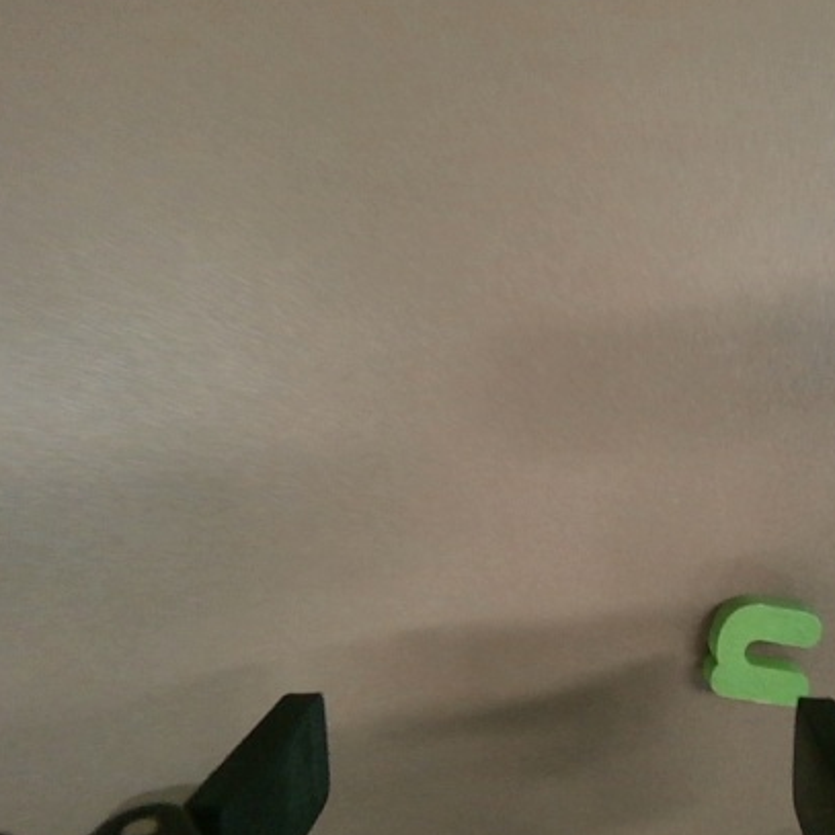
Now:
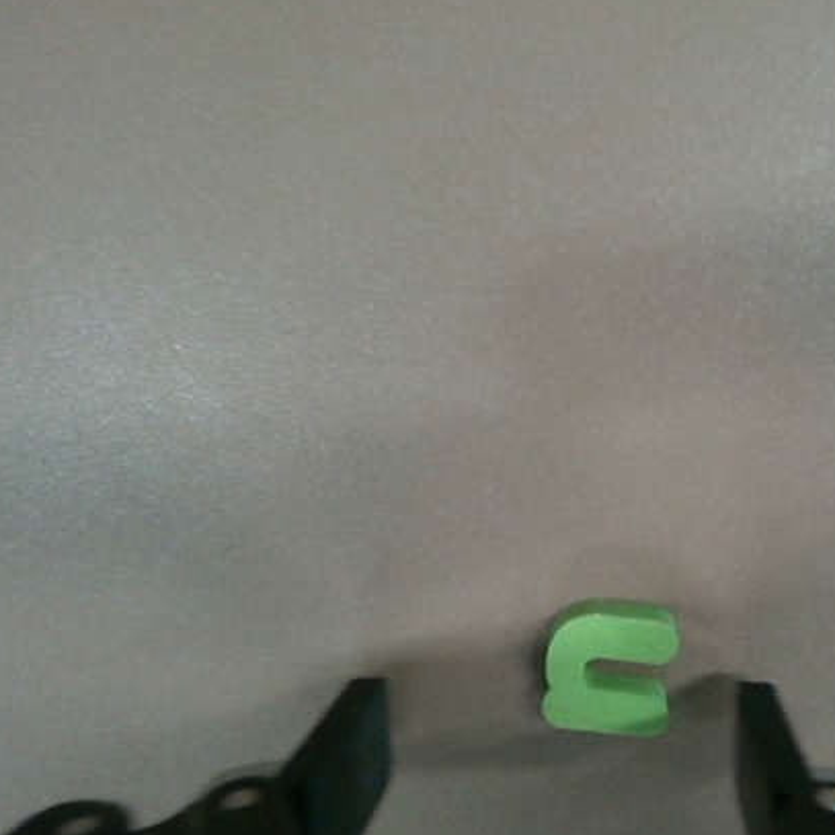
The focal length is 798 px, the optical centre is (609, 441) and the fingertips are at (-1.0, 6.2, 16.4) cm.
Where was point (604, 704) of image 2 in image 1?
[762, 679]
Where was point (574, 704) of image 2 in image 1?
[737, 678]
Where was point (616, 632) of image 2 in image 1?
[774, 620]
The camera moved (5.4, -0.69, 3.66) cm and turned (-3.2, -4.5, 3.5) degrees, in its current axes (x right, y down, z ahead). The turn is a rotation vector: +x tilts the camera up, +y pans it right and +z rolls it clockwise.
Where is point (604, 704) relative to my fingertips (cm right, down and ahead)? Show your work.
Same point in image 1: (762, 679)
Lens distortion: small
With the camera's turn undone = (762, 679) rotated by (3.2, 4.5, -3.5) degrees = (838, 624)
Disparity in x = 838 − 604 = 234 px
Pixels from centre = 838 − 609 = 229 px
Depth = (focal length × move right − pixels from centre × move ahead) / disparity = (798 × 5.4 − 229 × 3.66) / 234 = (4309.2 − 838.14) / 234 = 3471.06 / 234 = 14.8 cm
Right of the camera = (x − centre x) × depth / focal length = (604 − 609) × 14.8 / 798 = -0.1 cm
Down from the camera = (y − centre y) × depth / focal length = (704 − 441) × 14.8 / 798 = 4.9 cm
From the fingertips = (right, down, depth) − fingertips = (-0.1, 4.9, 14.8) − (-1.0, 6.2, 16.4) = (0.9, -1.3, -1.6) cm
Would the fingertips close on that exact spot? maybe
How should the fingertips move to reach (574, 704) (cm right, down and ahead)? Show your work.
Same point in image 1: (737, 678)
Lens distortion: small
With the camera's turn undone = (737, 678) rotated by (3.2, 4.5, -3.5) degrees = (813, 624)
Disparity in x = 813 − 574 = 239 px
Pixels from centre = 813 − 609 = 204 px
Depth = (focal length × move right − pixels from centre × move ahead) / disparity = (798 × 5.4 − 204 × 3.66) / 239 = (4309.2 − 746.64) / 239 = 3562.56 / 239 = 14.9 cm
Right of the camera = (x − centre x) × depth / focal length = (574 − 609) × 14.9 / 798 = -0.7 cm
Down from the camera = (y − centre y) × depth / focal length = (704 − 441) × 14.9 / 798 = 4.9 cm
From the fingertips = (right, down, depth) − fingertips = (-0.7, 4.9, 14.9) − (-1.0, 6.2, 16.4) = (0.3, -1.3, -1.5) cm
Would the fingertips close on that exact spot? maybe
